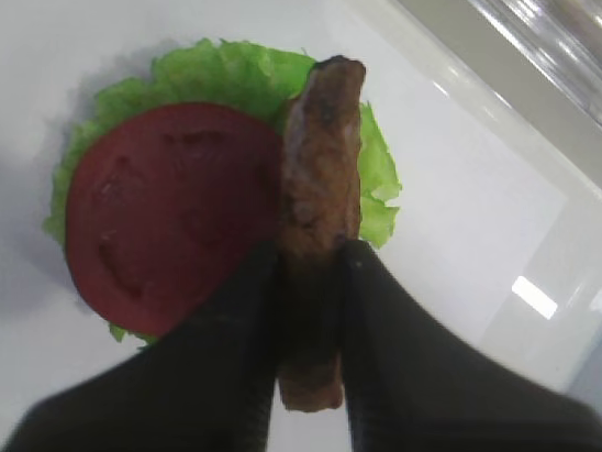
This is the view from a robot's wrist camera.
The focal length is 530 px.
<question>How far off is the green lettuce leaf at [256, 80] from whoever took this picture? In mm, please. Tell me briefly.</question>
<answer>It's 187 mm away.</answer>
